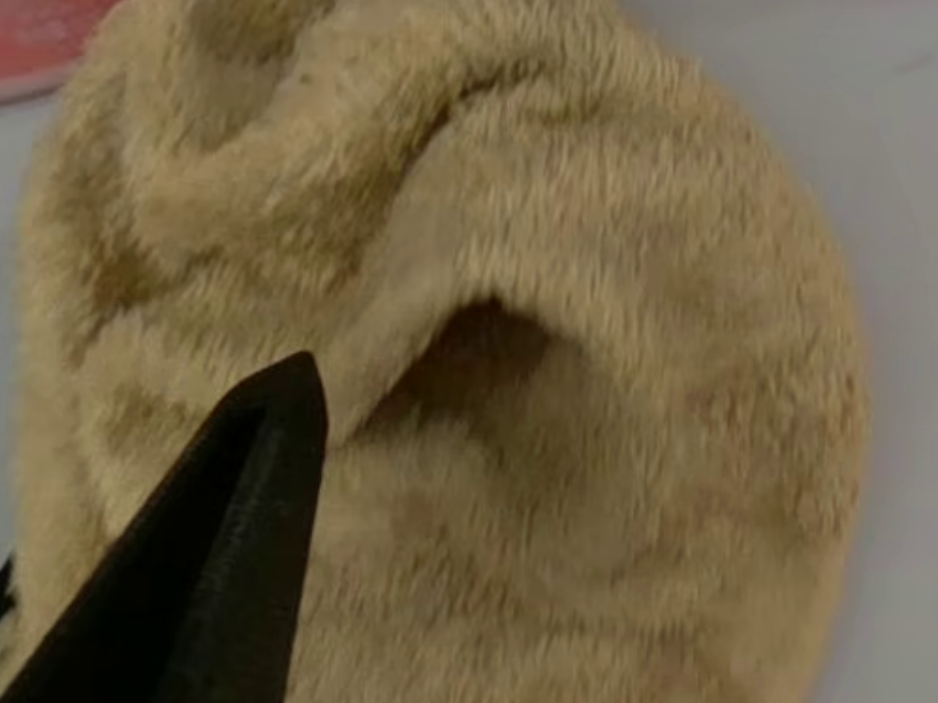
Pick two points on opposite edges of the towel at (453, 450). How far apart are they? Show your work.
True size ≈ 12.2 cm
Endpoints: (22, 308), (839, 578)
Apparent size = √((839 − 22)² + (578 − 308)²) = 860 px
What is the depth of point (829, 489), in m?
0.18
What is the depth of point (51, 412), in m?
0.17
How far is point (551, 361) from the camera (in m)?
0.14
